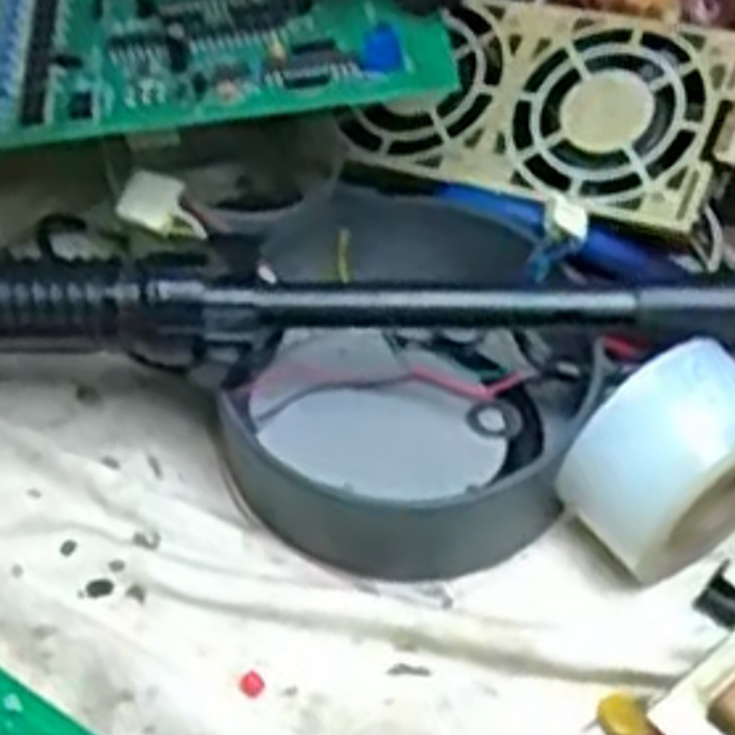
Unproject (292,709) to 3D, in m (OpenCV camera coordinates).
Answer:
(-0.020, 0.090, 0.426)

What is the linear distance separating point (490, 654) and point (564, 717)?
2.4 cm

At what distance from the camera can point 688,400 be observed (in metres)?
0.41

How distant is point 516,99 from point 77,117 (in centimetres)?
14.7

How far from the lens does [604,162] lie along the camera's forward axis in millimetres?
476

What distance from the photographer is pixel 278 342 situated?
1.514 ft

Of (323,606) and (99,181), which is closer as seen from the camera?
(323,606)

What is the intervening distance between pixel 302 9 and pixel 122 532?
15.7cm

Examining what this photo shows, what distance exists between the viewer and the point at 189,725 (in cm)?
40.2

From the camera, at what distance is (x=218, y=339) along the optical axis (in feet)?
1.41

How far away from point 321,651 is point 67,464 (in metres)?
0.09

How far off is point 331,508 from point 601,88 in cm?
15.5

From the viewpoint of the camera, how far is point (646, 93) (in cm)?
48.0

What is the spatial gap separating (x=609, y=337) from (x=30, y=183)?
0.633 ft

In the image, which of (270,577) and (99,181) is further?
(99,181)

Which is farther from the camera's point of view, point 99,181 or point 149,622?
point 99,181

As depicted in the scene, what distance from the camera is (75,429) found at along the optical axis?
470 mm

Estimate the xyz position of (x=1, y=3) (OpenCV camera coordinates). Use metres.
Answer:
(-0.111, -0.110, 0.468)

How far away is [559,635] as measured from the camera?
1.421 ft

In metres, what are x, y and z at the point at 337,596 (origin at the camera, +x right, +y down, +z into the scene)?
(-0.009, 0.061, 0.434)

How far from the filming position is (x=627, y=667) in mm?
432
